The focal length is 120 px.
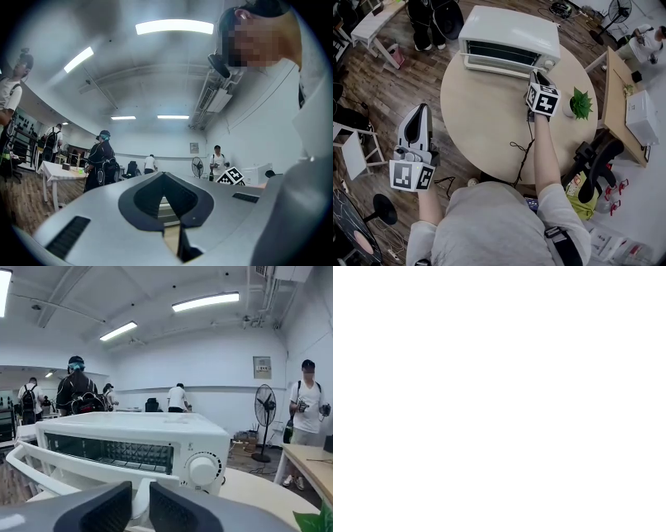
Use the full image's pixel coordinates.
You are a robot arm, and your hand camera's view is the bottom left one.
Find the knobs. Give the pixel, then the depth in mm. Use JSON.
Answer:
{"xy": [202, 470], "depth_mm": 155}

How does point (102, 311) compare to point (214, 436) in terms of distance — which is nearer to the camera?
point (214, 436)

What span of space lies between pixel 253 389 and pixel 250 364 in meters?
0.628

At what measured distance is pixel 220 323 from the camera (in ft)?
10.241

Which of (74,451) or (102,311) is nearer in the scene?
(74,451)

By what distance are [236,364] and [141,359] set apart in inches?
116.68

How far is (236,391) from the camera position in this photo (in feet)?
10.812

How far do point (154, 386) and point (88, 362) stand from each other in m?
2.563

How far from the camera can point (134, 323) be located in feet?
8.699

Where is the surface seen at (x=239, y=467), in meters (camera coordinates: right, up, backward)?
(1.418, -1.185, -2.000)

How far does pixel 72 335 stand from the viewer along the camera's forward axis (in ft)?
10.685

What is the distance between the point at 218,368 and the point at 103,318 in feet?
11.324

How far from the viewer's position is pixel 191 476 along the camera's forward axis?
0.155m

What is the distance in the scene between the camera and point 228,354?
3.261 m

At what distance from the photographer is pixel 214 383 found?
3.484 metres

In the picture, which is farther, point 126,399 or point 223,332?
point 126,399

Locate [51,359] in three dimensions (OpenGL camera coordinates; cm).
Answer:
(-329.1, 135.6, -267.7)

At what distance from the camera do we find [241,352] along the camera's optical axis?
311.7cm
